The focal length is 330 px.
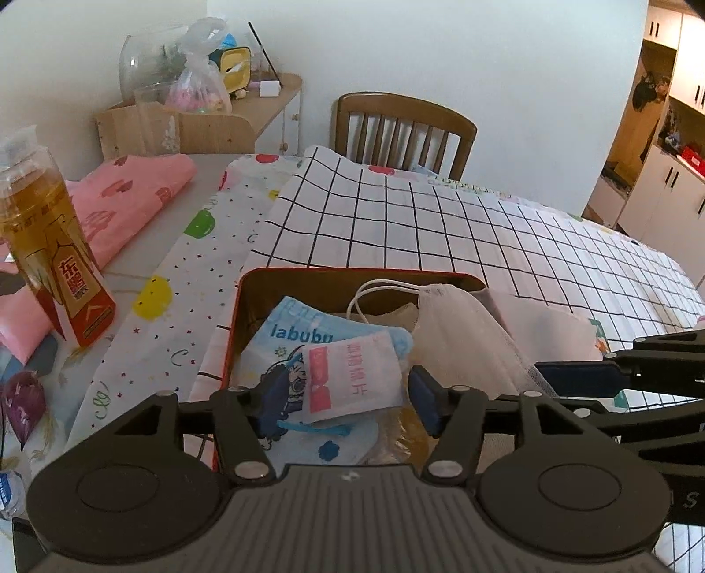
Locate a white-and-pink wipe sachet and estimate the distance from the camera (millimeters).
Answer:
(353, 379), 152 millimeters

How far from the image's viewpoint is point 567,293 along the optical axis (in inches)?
13.51

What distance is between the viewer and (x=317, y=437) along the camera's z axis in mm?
147

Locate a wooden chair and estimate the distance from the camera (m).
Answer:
(401, 128), 0.994 m

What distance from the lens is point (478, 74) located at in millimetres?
868

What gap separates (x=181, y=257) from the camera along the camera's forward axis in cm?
30.5

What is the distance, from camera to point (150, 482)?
0.047 meters

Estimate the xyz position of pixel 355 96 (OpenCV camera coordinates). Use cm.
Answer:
(1.8, -60.9, 89.1)

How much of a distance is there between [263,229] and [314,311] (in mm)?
177

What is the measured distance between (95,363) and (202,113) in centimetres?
45.6

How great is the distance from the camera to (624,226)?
1945mm

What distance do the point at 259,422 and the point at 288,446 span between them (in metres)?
0.069

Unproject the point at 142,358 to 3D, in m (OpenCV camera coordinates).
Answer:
(-0.163, 0.051, 0.220)

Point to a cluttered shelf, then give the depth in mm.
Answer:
(203, 114), 462 mm

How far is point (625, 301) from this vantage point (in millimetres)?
353

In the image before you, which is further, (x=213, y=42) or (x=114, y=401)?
(x=213, y=42)

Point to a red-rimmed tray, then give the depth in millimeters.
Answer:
[353,273], 233 millimeters

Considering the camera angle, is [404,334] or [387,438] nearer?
[387,438]

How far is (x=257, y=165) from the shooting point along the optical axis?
18.07 inches

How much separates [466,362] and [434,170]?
100.1 cm

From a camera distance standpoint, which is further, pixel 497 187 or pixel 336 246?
pixel 497 187

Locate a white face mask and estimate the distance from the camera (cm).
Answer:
[467,340], 16.3 cm
